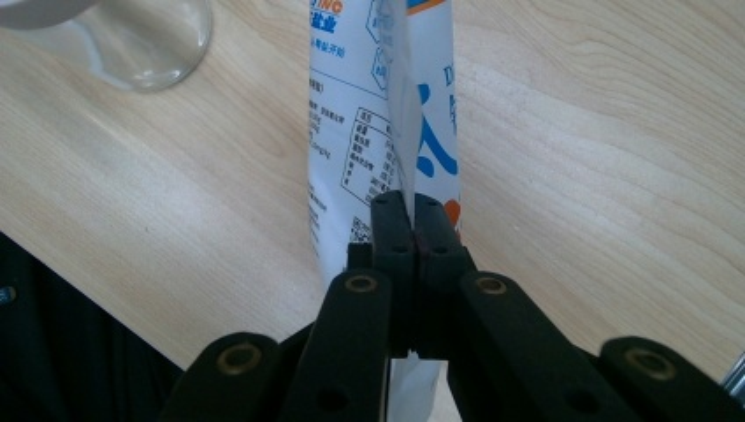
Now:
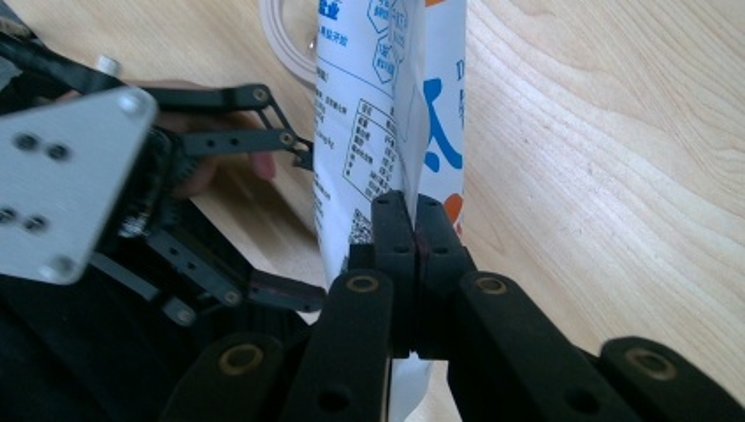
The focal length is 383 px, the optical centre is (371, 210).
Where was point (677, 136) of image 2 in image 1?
[524, 36]
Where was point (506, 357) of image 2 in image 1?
on the gripper
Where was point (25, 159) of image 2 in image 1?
out of view
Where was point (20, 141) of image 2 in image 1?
moved
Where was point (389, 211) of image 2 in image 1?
moved
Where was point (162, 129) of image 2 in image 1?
moved
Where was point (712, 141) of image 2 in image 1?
[564, 36]
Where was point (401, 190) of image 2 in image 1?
moved
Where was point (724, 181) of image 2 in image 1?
[588, 79]
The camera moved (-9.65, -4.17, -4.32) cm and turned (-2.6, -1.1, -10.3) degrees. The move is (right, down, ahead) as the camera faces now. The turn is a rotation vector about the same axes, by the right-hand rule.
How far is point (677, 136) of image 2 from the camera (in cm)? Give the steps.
In image 1: (524, 36)
Lens distortion: small
Corrected for the turn = (524, 36) rotated by (2.6, 1.1, 10.3) degrees = (567, 45)
Parallax in x = 567 - 677 = -110 px
Pixels from centre = 567 - 371 = 196 px
Depth = (focal length · move right - pixels from centre · move ahead) / parallax = (383 · (-9.65) - 196 · (-4.32)) / (-110) = (-3695.95 - (-846.72)) / (-110) = -2849.23 / (-110) = 25.9 cm
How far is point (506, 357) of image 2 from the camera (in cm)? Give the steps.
In image 1: it moves with the camera, so can't triangulate
Estimated depth ≈ 5.5 cm
